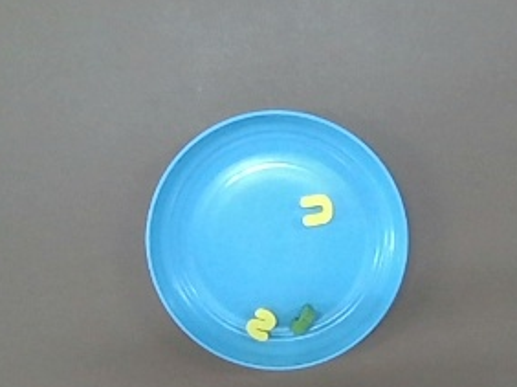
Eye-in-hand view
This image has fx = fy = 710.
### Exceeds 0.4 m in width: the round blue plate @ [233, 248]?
No.

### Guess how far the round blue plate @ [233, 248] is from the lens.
0.557 m.

